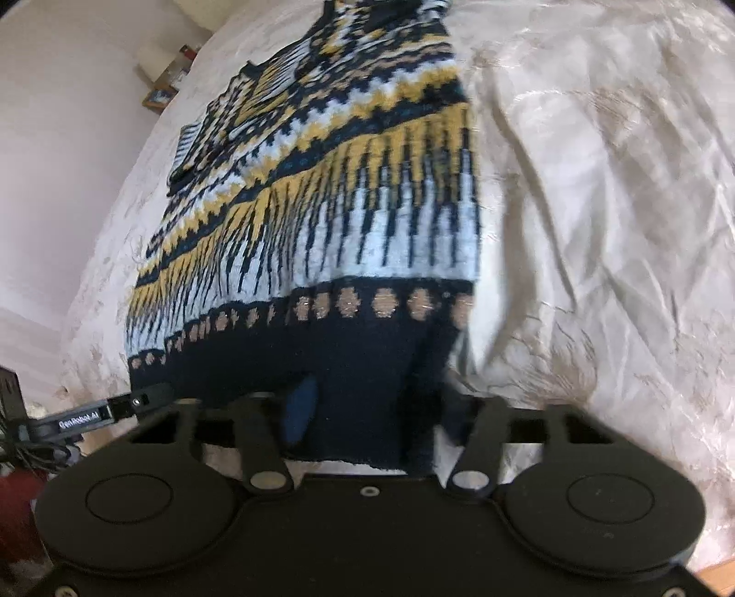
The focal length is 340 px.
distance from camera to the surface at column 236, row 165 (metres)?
0.287

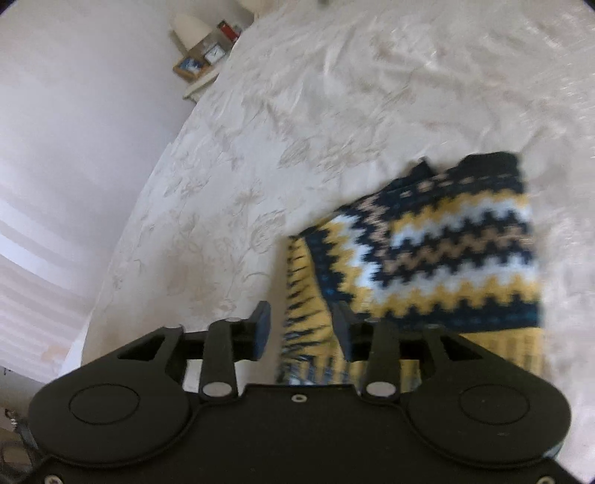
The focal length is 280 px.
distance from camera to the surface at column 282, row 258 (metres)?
0.297

